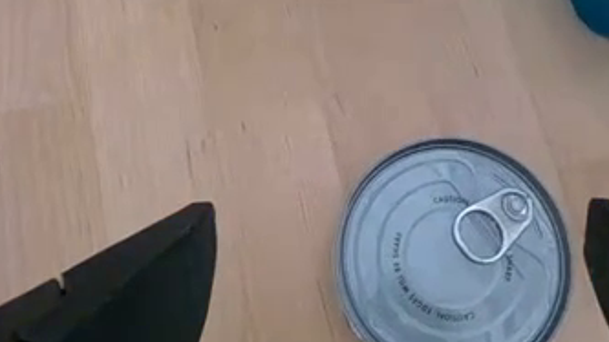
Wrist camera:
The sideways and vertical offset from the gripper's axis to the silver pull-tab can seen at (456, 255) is 1.1 in right and 2.4 in down.
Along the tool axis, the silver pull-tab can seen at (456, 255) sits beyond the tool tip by 3.4 in.
